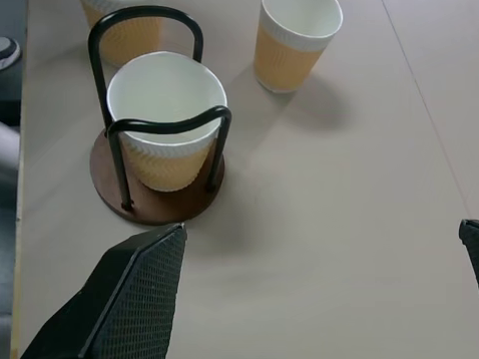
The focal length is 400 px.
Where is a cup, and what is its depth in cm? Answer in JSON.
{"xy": [302, 16], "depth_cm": 36.7}
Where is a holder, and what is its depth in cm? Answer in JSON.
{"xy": [155, 207], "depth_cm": 30.7}
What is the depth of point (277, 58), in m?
0.350
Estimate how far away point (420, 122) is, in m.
0.439
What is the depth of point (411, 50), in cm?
48.0
